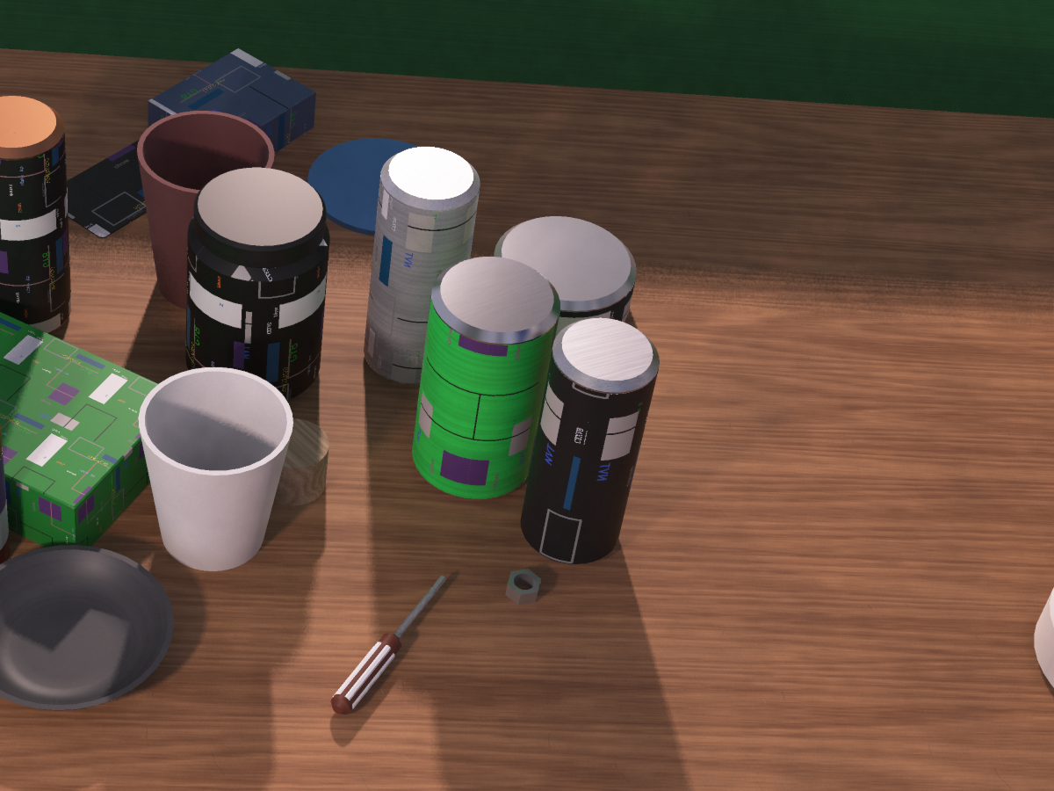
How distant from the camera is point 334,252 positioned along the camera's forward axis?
121.3cm

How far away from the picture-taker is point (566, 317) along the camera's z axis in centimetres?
115.8

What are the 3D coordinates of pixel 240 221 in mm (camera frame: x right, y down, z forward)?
(-149, -90, 1042)

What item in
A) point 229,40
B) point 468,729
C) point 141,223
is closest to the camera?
point 468,729

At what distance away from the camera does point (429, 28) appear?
1583 millimetres

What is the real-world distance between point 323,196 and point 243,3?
37.2 centimetres

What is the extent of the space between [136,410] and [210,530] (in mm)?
88

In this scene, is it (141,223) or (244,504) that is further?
(141,223)

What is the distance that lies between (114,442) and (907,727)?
0.425 m

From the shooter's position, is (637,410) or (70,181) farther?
(70,181)

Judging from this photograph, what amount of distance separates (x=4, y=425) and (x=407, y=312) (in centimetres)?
22.3

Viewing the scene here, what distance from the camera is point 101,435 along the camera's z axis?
3.356ft

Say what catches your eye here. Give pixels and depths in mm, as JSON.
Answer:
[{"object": "cup", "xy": [214, 439], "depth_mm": 1033}, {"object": "bowl", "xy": [78, 627], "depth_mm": 980}]

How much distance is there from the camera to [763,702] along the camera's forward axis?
1.006m

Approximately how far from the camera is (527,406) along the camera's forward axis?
40.89 inches

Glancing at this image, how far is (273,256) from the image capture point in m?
1.033

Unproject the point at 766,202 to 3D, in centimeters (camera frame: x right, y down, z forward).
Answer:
(15.5, -12.5, 130.3)

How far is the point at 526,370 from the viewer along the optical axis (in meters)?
1.016
